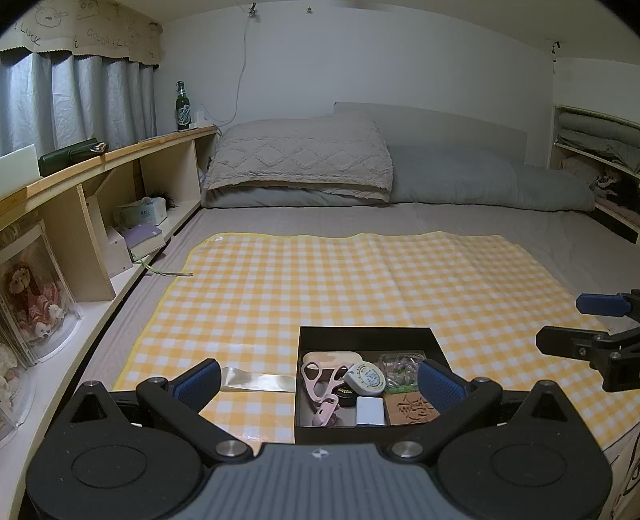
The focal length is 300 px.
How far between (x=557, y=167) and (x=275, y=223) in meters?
1.813

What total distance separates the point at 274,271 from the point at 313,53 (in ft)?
3.642

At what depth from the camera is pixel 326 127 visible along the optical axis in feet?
3.431

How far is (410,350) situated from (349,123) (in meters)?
1.000

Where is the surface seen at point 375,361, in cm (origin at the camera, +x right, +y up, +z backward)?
(8.6, -10.6, -44.5)

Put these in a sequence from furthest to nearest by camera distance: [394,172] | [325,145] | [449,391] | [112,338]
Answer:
[394,172]
[325,145]
[112,338]
[449,391]

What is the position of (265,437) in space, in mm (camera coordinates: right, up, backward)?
(-65, -175, -327)

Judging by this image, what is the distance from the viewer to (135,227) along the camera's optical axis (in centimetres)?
70.5

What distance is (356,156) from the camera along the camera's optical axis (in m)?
1.011

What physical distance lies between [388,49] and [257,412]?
5.019ft

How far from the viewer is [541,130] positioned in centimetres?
123.6

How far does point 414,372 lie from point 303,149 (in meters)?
0.893

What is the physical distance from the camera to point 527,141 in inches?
50.51

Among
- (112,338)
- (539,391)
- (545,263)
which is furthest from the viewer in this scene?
(545,263)

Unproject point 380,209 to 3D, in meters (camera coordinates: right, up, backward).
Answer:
(0.228, 0.309, -1.070)

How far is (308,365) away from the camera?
0.407 metres

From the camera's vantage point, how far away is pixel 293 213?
3.384 feet

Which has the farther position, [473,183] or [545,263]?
[473,183]

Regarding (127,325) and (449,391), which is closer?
(449,391)

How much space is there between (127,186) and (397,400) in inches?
43.77

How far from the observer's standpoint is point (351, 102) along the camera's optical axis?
1.195 metres

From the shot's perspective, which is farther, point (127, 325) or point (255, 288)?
point (255, 288)

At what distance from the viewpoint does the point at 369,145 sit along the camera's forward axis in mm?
1024
